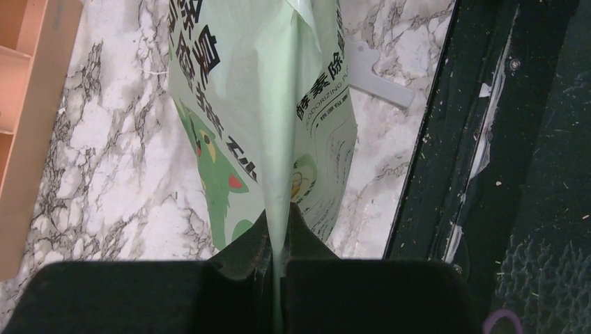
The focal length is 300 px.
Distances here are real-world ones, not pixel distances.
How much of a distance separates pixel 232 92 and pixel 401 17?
29.8 cm

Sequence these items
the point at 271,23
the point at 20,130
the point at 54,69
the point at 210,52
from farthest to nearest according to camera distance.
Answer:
the point at 54,69 → the point at 20,130 → the point at 210,52 → the point at 271,23

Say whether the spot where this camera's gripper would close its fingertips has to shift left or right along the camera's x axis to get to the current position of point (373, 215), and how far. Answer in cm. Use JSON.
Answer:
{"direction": "right", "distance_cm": 9.2}

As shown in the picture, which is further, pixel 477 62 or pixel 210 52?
pixel 477 62

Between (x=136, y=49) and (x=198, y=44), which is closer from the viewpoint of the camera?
(x=198, y=44)

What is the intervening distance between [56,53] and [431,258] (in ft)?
1.545

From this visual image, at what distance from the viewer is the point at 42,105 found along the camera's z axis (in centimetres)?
32.2

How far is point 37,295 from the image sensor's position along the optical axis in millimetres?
32

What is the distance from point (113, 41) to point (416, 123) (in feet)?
1.176

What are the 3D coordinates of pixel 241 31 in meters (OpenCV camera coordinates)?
(-0.020, -0.048, 0.104)

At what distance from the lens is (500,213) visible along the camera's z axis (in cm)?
33.6

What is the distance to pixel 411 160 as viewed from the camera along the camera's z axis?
0.340 m

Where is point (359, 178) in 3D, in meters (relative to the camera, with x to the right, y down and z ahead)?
(0.068, 0.009, 0.340)

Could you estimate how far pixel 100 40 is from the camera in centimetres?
34.2

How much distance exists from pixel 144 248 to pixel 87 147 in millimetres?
133

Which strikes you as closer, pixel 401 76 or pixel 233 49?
pixel 233 49

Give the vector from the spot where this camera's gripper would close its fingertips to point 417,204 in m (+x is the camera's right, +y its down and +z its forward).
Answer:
(0.141, 0.019, 0.191)

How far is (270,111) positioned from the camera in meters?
0.097

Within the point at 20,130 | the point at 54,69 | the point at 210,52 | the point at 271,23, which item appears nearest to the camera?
the point at 271,23

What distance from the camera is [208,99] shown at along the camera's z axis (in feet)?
0.489

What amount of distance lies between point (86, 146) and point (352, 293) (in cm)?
39.9

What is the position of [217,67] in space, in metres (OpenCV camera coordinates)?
(-0.035, -0.044, 0.128)

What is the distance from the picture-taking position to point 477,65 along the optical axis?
339 millimetres

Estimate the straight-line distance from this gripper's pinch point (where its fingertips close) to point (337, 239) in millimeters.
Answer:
206

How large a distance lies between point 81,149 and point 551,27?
550mm

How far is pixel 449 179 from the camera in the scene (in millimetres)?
339

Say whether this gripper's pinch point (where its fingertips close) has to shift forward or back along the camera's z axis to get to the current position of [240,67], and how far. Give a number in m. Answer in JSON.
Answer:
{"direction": "back", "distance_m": 0.039}
